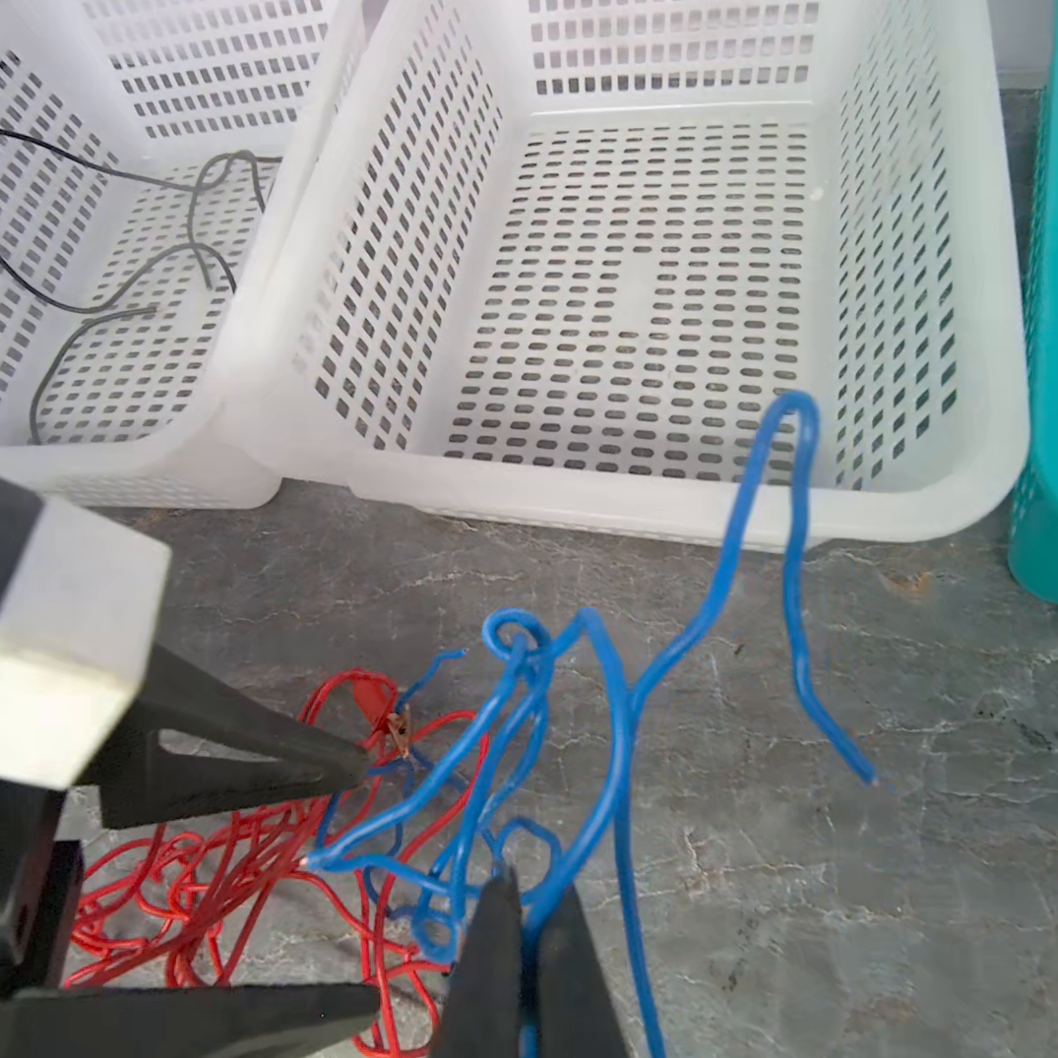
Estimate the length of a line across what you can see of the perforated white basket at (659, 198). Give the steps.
Actual size ≈ 26.2 cm
Edge pixels: (282, 255), (1016, 255)
Size in pixels = 1016 − 282 = 734 px
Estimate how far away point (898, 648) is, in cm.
26.9
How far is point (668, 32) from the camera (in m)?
0.384
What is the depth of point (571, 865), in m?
0.096
